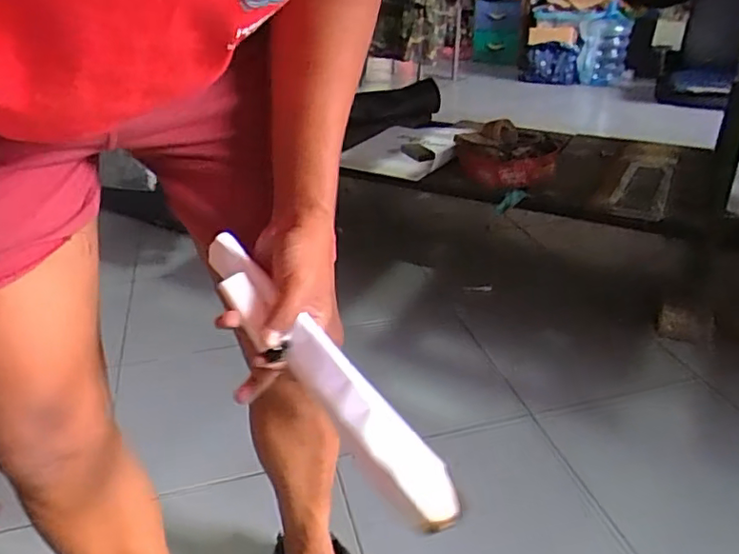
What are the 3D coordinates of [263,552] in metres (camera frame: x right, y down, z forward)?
(-0.159, 0.413, 0.880)

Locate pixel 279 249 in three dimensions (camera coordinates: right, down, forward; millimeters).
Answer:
(-71, -21, 463)

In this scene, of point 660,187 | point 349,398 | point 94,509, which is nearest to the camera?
point 349,398

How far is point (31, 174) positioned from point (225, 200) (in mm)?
149

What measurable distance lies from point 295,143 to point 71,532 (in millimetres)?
434

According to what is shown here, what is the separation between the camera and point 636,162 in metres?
1.595

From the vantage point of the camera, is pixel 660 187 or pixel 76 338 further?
pixel 660 187

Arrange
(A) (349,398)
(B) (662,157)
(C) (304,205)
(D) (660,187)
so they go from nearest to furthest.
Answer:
(A) (349,398) < (C) (304,205) < (D) (660,187) < (B) (662,157)

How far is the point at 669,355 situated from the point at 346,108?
4.085 ft

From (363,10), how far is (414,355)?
1.312 meters

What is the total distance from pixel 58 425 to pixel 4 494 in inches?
27.22

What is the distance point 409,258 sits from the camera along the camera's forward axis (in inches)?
75.23

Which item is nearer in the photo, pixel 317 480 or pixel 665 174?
pixel 317 480

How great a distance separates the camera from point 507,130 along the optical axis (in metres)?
1.587

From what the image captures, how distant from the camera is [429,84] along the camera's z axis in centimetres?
202.4

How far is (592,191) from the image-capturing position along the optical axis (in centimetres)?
148.9

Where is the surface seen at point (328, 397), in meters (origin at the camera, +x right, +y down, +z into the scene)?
(-0.030, 0.088, 0.427)

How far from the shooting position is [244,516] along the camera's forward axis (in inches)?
35.66

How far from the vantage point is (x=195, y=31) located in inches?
11.44

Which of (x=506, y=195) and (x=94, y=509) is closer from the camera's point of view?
(x=94, y=509)

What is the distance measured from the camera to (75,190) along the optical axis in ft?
1.632

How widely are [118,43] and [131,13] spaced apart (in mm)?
22

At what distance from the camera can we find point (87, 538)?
0.580 meters
